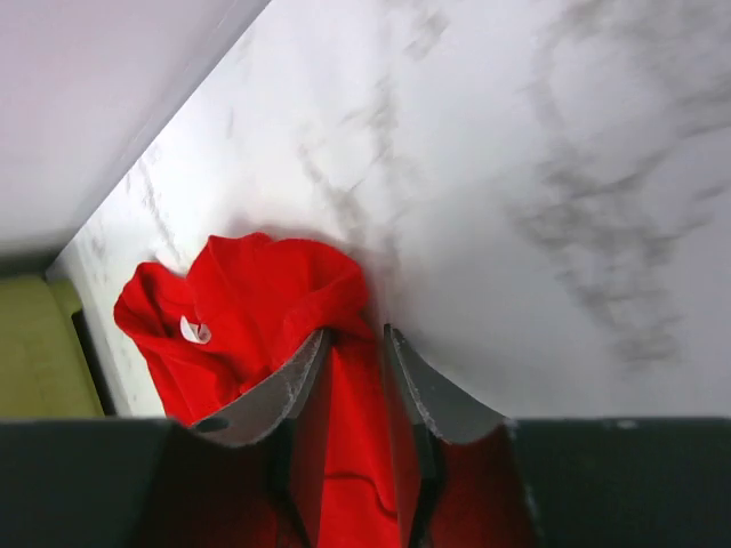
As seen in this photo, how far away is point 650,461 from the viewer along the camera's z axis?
3.2cm

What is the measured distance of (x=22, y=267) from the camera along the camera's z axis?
52.3cm

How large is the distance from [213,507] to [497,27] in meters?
0.111

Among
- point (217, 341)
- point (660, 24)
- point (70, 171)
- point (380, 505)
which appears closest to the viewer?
point (660, 24)

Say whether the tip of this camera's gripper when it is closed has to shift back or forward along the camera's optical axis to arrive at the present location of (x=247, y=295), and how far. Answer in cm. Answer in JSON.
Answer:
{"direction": "forward", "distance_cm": 5.8}

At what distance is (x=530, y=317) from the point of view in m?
0.114

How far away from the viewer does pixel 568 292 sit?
0.105m

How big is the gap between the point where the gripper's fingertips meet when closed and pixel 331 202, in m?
0.048

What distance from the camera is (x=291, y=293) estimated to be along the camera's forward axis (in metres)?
0.186

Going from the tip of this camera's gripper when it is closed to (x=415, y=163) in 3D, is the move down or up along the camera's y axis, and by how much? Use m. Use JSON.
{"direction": "up", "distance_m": 0.053}

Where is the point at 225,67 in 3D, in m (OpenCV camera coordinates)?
(-0.058, -0.087, 0.186)

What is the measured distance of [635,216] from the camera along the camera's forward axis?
9.2 cm

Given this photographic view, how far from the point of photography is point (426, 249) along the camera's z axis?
0.132m

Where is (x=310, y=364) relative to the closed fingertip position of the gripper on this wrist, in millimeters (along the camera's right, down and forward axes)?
(-11, 1, -40)

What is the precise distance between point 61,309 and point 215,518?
1.824 ft

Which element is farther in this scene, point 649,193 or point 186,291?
point 186,291

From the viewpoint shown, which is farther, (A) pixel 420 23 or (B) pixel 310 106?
(B) pixel 310 106

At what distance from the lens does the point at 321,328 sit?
0.480 ft

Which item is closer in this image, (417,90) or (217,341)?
(417,90)

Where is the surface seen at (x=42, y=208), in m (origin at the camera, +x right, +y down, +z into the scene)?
(-0.251, -0.052, 0.346)

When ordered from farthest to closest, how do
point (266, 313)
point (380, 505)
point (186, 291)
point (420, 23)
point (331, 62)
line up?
point (186, 291)
point (266, 313)
point (380, 505)
point (331, 62)
point (420, 23)

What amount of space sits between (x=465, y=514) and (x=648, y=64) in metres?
0.089

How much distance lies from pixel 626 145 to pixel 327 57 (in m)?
0.094

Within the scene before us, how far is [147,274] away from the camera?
0.302 metres

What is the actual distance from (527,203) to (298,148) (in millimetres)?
88

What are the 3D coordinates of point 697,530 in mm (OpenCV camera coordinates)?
(22, 17, 29)

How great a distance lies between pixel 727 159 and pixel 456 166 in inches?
2.25
